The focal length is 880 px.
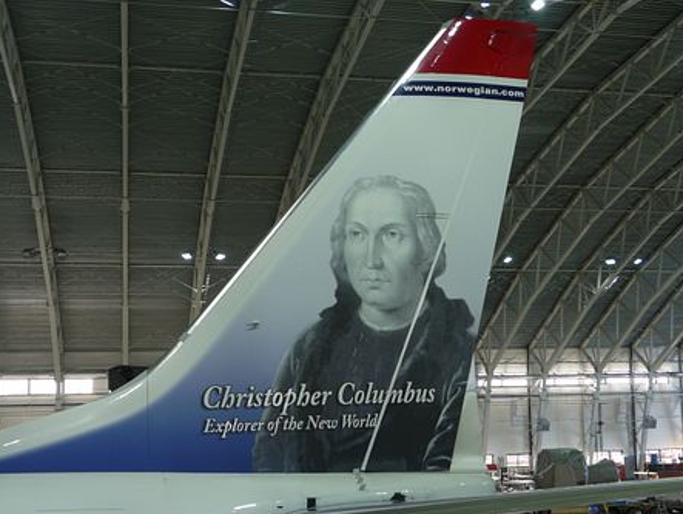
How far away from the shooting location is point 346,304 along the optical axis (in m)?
6.93

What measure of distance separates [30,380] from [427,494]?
4496 centimetres

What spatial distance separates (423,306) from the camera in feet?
23.0

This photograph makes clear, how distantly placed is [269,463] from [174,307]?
40.1 metres

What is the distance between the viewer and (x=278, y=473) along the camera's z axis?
22.2 feet

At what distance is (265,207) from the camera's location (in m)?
39.5

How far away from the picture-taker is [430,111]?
7223 mm

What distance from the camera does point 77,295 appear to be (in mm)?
44618

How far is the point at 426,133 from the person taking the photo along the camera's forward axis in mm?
7185

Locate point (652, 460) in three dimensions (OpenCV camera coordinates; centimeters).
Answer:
(1951, 1274, 5376)

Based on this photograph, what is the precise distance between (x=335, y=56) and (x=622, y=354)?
35323mm

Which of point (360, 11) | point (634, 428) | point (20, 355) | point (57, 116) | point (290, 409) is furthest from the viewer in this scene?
point (634, 428)

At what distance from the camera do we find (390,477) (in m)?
6.94

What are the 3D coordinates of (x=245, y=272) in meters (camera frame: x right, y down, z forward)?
(-0.74, 0.12, 6.85)

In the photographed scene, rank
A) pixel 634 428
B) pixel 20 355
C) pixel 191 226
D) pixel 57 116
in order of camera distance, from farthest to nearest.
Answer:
pixel 634 428, pixel 20 355, pixel 191 226, pixel 57 116

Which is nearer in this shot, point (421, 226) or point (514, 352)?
point (421, 226)

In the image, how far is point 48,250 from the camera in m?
39.3

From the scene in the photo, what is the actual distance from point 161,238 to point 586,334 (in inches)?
1095

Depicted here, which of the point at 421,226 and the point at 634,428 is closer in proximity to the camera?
the point at 421,226

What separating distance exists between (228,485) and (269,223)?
33.9m

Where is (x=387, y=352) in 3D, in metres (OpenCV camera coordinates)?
(0.37, 0.77, 6.99)

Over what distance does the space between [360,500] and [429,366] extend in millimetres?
1200

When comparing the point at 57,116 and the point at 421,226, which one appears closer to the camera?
the point at 421,226
